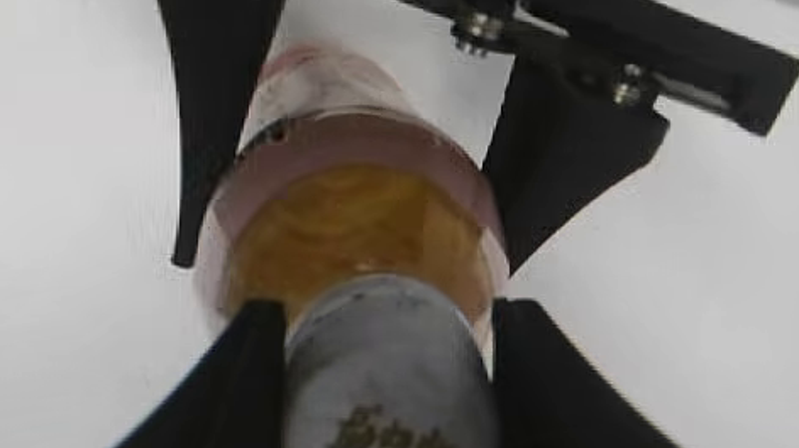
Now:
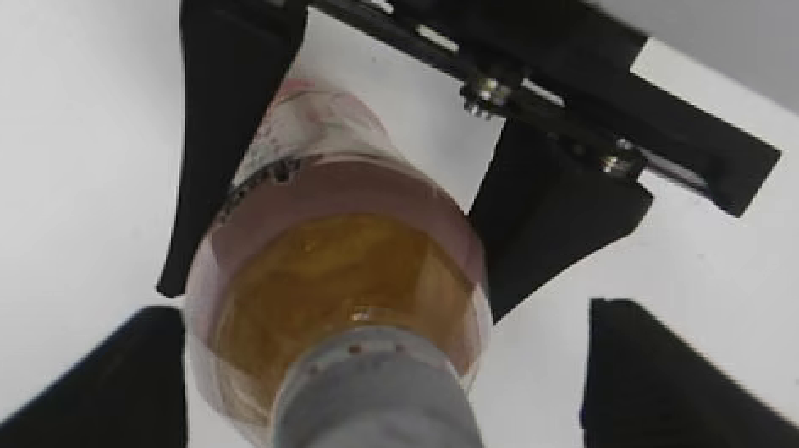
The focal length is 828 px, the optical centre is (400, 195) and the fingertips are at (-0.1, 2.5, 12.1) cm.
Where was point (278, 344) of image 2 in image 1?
[283, 298]
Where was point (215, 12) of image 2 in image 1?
out of view
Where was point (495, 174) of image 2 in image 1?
[505, 119]
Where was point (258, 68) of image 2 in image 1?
[245, 29]
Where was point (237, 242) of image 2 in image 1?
[238, 203]
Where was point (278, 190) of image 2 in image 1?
[275, 148]
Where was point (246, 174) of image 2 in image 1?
[248, 140]
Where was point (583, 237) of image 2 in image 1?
[599, 173]
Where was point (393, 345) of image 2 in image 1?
[397, 291]
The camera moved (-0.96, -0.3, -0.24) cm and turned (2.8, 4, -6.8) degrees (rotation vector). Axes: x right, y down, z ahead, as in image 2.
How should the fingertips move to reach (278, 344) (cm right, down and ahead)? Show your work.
Match in image 1: (283, 298)
Lens distortion: small
Without the rotation = (283, 298) rotated by (-2.8, -4, 6.8) degrees = (208, 323)
Parallax in x = 208 - 278 = -70 px
Pixels from centre = 208 - 400 = -192 px
Depth = (focal length * move right - pixels from centre * move ahead) / parallax = (828 * (-0.96) - (-192) * (-0.24)) / (-70) = (-794.88 - 46.08) / (-70) = -840.96 / (-70) = 12.0 cm
Right of the camera = (x - centre x) * depth / focal length = (278 - 400) * 12.0 / 828 = -1.8 cm
Down from the camera = (y - centre y) * depth / focal length = (344 - 195) * 12.0 / 828 = 2.2 cm
From the fingertips = (right, down, depth) - fingertips = (-1.8, 2.2, 12.0) - (-0.1, 2.5, 12.1) = (-1.7, -0.3, -0.1) cm
Between the fingers? yes
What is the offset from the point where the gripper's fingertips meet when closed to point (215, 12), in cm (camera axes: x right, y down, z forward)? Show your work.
Match in image 1: out of view, so can't triangulate
Depth by eye ~ 14.5 cm
Right of the camera = (x - centre x) * depth / focal length = (215 - 400) * 14.5 / 828 = -3.2 cm
Down from the camera = (y - centre y) * depth / focal length = (12 - 195) * 14.5 / 828 = -3.2 cm
From the fingertips = (right, down, depth) - fingertips = (-3.2, -3.2, 14.5) - (-0.1, 2.5, 12.1) = (-3.1, -5.7, 2.4) cm
Between the fingers? no
